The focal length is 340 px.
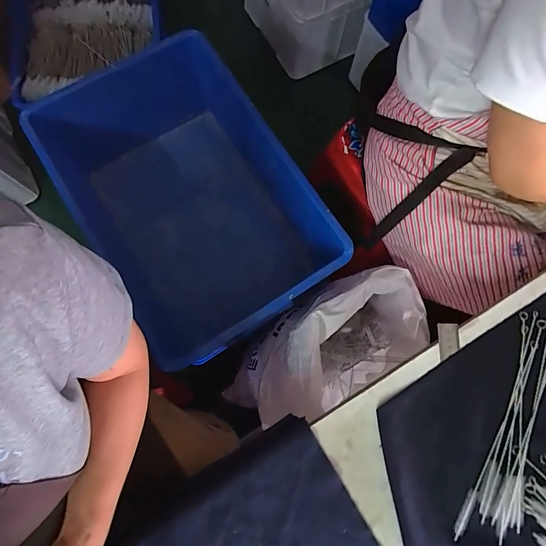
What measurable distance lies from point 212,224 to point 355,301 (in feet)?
1.484

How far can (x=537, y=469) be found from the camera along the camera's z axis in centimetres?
39.2

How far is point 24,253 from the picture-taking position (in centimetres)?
20.3

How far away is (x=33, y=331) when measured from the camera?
217 mm

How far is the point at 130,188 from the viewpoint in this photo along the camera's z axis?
0.885 metres

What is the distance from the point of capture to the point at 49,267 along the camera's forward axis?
0.704 feet

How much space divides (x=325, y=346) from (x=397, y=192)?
39.5cm

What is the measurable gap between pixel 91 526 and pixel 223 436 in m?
0.231

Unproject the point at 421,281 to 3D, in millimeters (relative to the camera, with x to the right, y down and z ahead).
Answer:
(290, 16, 664)

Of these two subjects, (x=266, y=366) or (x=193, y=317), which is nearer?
(x=266, y=366)

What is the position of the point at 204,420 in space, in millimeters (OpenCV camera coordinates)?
(-114, 243, 563)

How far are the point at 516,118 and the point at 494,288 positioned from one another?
294mm

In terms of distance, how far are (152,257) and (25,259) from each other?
2.276 ft

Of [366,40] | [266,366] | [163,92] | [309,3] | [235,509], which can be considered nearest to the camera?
[235,509]

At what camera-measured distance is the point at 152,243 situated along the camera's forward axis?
88.2 cm

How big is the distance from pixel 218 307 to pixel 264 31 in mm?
998

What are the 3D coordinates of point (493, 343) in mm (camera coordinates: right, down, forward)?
(273, 87, 421)

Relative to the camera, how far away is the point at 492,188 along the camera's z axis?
51.9cm

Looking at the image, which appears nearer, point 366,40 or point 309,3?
point 309,3

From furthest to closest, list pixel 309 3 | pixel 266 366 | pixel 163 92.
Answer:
pixel 309 3 > pixel 163 92 > pixel 266 366

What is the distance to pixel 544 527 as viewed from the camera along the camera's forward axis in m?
0.376

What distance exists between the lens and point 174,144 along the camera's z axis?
2.885 feet

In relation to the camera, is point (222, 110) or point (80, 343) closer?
point (80, 343)
